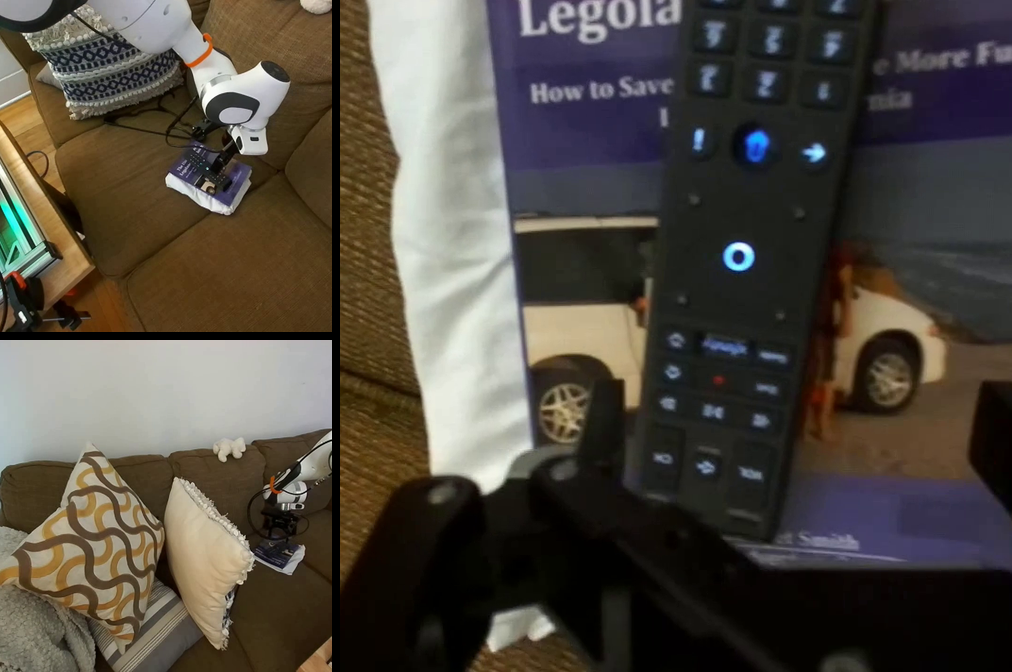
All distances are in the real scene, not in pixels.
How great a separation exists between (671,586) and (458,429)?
158mm

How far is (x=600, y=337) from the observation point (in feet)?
0.659

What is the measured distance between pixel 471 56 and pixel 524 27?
17 mm

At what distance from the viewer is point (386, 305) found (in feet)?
0.827

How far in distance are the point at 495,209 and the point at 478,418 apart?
0.222 feet

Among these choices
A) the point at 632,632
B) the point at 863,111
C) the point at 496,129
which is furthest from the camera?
the point at 496,129

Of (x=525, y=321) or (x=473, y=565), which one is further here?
(x=525, y=321)

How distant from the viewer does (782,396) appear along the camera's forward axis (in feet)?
0.604

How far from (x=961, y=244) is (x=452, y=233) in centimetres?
14.1

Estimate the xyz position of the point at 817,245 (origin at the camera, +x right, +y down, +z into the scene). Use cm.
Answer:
(3.6, -2.3, 17.4)

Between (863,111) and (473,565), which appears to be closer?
(473,565)

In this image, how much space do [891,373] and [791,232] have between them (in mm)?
49

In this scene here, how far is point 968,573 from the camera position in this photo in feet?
0.316

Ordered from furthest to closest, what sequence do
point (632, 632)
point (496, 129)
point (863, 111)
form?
point (496, 129) > point (863, 111) > point (632, 632)

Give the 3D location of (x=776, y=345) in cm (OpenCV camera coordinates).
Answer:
(2.6, 0.3, 18.2)

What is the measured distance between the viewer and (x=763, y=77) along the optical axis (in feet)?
0.556

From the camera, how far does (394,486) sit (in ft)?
0.861

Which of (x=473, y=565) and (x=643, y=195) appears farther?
(x=643, y=195)

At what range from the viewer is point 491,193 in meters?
0.198

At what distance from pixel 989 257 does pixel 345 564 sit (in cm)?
25.0

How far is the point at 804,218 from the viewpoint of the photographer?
17.4 cm

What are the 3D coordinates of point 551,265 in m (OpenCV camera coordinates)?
(-0.036, -0.020, 0.198)

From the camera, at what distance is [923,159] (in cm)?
17.6
